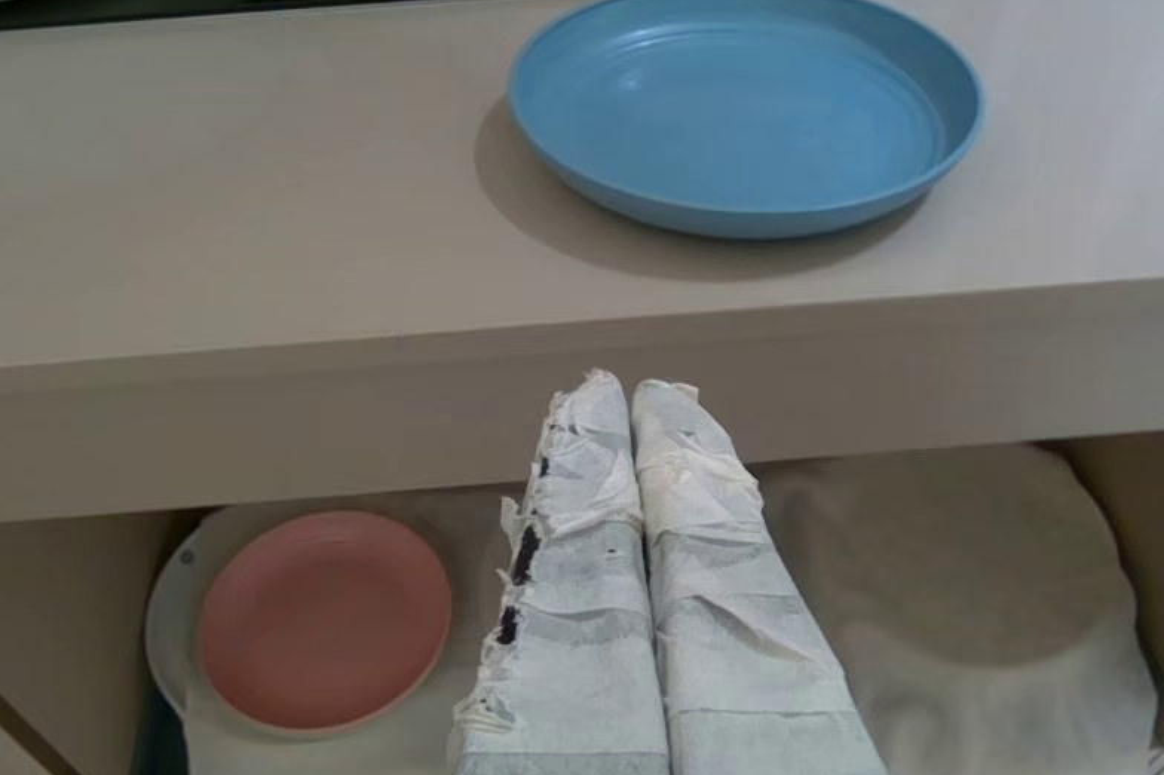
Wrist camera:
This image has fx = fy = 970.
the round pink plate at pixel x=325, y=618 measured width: 198 mm
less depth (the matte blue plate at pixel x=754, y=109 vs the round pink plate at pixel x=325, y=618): The matte blue plate
